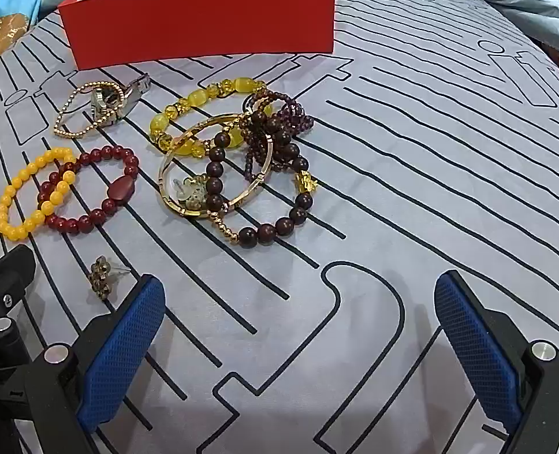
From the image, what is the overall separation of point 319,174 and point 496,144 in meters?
0.110

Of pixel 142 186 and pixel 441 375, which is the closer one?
pixel 441 375

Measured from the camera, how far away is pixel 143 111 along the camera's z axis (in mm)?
218

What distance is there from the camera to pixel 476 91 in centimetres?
20.9

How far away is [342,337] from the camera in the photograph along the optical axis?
127mm

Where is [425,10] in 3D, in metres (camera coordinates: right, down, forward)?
(0.151, -0.222, 0.300)

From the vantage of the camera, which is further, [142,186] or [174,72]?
[174,72]

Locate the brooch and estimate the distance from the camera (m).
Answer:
[103,276], 0.135 m

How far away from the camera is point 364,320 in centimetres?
13.0

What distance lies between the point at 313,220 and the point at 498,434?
120mm

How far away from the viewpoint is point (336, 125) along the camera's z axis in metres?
0.196

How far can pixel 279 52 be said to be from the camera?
0.251 meters

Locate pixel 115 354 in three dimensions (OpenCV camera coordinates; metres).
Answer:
(-0.042, 0.034, 0.082)

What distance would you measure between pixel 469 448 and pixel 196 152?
0.613ft

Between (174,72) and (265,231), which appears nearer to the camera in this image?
(265,231)

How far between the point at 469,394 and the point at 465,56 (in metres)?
0.251

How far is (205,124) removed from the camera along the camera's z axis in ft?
0.610

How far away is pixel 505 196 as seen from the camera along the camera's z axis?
6.18 inches
